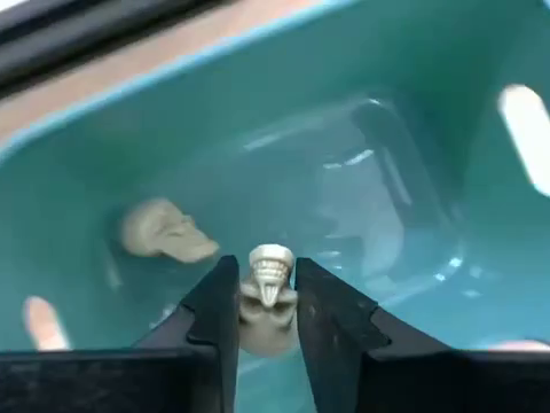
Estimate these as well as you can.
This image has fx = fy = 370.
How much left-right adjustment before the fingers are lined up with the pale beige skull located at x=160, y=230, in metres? Should be 0.035 m to the left.
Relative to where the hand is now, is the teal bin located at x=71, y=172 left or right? Left, I think.
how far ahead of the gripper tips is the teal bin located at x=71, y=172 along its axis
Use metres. 0.006 m.
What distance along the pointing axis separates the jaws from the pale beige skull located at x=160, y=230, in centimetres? The pale beige skull located at x=160, y=230: 2.0 cm.
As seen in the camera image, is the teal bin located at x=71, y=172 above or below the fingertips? In the camera image, the teal bin located at x=71, y=172 is above the fingertips.
